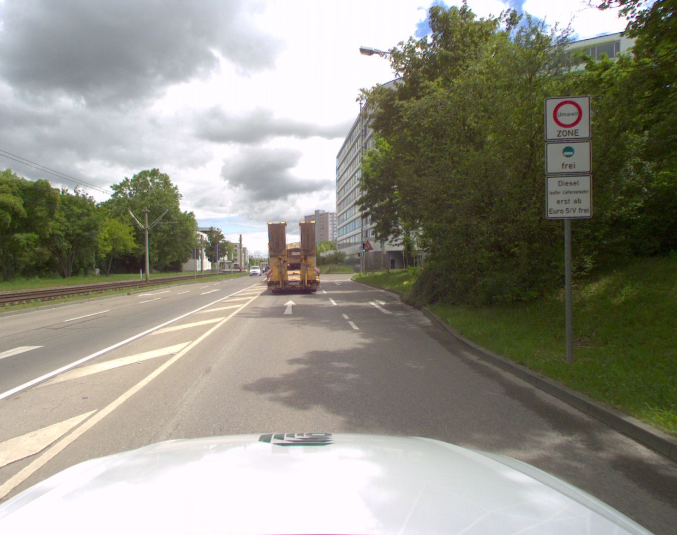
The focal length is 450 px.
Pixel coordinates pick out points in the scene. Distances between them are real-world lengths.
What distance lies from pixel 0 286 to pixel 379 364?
96.1ft

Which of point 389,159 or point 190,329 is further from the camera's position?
point 389,159

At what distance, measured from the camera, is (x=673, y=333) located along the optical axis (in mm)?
6967

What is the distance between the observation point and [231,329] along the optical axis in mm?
9870

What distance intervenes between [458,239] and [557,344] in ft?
17.6

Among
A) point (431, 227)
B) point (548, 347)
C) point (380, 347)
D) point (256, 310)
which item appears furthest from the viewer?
point (256, 310)

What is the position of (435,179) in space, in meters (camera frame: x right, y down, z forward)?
(2.38, -2.18, 11.62)

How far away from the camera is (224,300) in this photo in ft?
57.7

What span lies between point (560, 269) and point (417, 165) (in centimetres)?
422

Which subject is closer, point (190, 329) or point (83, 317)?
point (190, 329)

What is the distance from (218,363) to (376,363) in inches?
94.4

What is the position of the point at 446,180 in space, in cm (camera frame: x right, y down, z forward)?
(257, -210, 1127)

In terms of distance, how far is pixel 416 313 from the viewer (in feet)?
43.0

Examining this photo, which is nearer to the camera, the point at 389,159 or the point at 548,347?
the point at 548,347

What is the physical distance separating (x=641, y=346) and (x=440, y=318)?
15.3 feet

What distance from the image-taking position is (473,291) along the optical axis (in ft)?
41.0

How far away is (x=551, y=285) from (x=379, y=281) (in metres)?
16.5

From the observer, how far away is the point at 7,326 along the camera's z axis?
1081 centimetres

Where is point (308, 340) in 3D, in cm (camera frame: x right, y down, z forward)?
(-63, 140, 876)

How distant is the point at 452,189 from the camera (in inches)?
437

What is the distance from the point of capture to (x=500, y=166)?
10.7m

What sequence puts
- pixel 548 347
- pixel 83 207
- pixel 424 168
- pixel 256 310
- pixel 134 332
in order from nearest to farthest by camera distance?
pixel 548 347 < pixel 134 332 < pixel 424 168 < pixel 256 310 < pixel 83 207

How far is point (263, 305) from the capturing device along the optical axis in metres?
15.6
